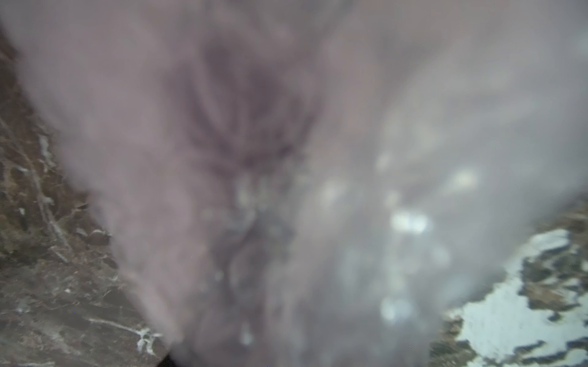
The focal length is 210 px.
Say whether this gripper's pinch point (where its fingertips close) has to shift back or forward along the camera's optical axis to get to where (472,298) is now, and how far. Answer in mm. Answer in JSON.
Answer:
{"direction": "forward", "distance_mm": 20}

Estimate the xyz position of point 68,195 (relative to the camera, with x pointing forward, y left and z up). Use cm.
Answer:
(11.5, 12.3, -0.7)

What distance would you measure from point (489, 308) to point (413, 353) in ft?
0.175

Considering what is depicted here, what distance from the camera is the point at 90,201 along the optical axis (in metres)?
0.114

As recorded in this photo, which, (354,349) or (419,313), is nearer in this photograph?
(354,349)

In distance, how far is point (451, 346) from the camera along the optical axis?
0.131 meters

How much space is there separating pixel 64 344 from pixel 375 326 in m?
0.254

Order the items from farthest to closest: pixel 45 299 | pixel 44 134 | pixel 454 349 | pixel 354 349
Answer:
pixel 45 299 > pixel 454 349 > pixel 44 134 > pixel 354 349

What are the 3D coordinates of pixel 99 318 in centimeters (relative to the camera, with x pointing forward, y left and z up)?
(15.5, 14.2, -9.6)

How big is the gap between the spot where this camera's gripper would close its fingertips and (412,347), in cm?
10.3

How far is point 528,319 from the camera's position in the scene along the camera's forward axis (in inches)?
4.59

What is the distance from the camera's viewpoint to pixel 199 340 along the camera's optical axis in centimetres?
15.0

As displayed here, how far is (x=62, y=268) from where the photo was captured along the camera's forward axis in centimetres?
13.8

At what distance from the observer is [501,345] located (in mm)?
126

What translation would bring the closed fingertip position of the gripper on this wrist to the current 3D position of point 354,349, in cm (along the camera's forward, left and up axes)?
(-2.4, -2.3, -0.4)

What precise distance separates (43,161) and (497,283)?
9.79 inches

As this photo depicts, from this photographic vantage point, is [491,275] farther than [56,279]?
No

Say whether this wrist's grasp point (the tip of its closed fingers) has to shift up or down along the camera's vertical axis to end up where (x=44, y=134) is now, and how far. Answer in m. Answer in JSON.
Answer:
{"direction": "up", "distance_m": 0.073}

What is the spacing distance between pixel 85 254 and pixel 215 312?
9.0 centimetres

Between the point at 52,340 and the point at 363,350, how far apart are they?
26.0 centimetres

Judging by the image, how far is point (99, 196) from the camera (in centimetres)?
11.2

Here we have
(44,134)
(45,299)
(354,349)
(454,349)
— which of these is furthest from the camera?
(45,299)

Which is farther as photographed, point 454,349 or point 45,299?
point 45,299

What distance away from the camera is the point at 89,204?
11.5 centimetres

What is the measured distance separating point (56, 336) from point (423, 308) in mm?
282

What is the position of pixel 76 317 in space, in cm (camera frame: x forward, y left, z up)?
(15.8, 16.2, -9.7)

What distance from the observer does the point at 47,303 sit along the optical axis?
0.508ft
